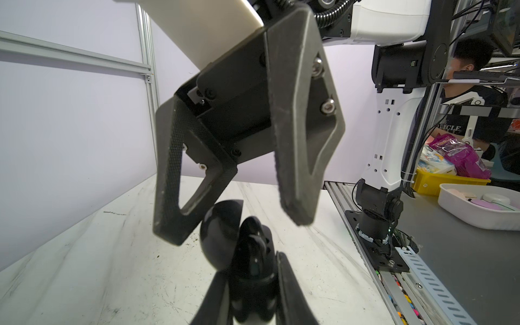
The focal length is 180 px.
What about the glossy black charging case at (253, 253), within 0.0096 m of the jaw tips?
No
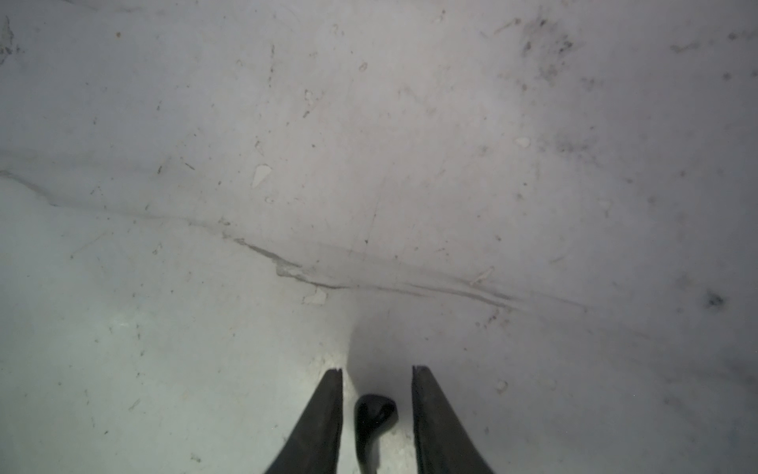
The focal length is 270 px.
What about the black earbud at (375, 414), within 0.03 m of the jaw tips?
Yes
